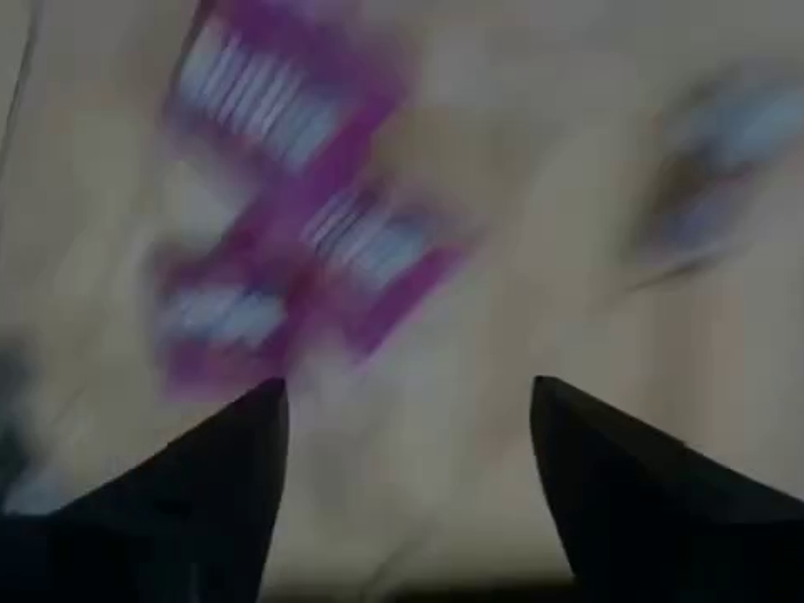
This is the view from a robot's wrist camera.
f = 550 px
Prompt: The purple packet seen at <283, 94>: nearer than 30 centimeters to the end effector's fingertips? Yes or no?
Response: Yes.

